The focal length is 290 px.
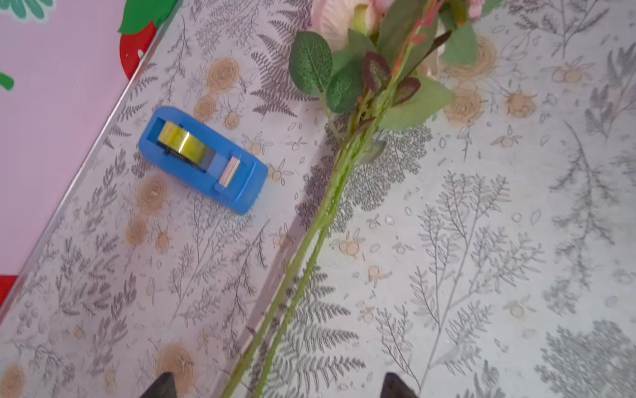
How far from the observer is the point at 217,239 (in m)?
0.265

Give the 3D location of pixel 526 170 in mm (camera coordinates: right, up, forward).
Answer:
(148, 18, 230)

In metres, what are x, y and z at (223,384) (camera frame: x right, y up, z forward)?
(-0.082, -0.150, 0.231)

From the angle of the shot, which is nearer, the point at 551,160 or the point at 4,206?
the point at 551,160

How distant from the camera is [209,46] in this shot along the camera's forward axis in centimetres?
32.2

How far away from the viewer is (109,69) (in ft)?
1.064

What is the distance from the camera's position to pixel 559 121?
9.22 inches

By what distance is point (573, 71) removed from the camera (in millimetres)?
241

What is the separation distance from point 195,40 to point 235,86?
8.7 cm

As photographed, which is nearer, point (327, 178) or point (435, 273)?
point (435, 273)

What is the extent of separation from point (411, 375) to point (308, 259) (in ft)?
0.356

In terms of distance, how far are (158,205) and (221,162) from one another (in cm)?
10.7

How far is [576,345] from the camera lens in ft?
0.654

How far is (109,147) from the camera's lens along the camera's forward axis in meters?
0.321

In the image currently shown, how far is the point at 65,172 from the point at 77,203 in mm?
38

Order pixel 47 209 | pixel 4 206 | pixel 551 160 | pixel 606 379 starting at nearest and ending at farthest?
pixel 606 379 < pixel 551 160 < pixel 4 206 < pixel 47 209

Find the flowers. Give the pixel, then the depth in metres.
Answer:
(384, 63), 0.207 metres

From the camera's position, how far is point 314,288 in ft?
0.779

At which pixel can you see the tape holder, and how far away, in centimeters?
(203, 158), 23.7 centimeters
